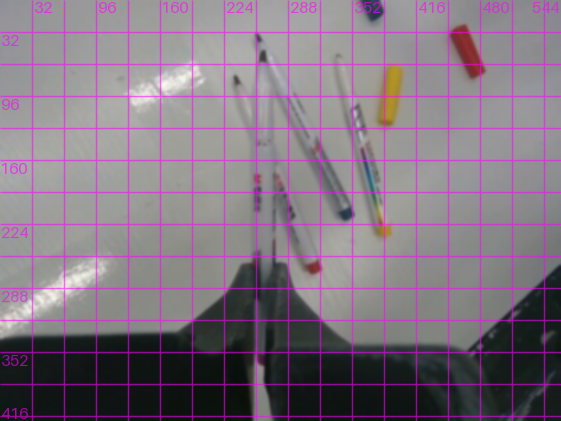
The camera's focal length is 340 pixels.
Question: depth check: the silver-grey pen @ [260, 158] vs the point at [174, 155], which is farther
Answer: The point at [174, 155]

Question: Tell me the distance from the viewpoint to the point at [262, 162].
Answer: 12.6 cm

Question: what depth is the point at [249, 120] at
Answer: 21.7 cm

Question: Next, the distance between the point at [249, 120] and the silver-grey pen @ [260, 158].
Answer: 9.9 cm

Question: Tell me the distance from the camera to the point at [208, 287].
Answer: 20.6 cm

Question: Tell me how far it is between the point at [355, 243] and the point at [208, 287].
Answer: 10.3 cm

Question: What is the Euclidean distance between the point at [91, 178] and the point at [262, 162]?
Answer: 11.8 cm

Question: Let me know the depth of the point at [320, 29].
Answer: 23.5 cm

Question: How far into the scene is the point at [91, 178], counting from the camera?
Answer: 18.9 cm

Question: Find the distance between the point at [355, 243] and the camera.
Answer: 23.7 cm

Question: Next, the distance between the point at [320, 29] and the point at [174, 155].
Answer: 13.4 cm

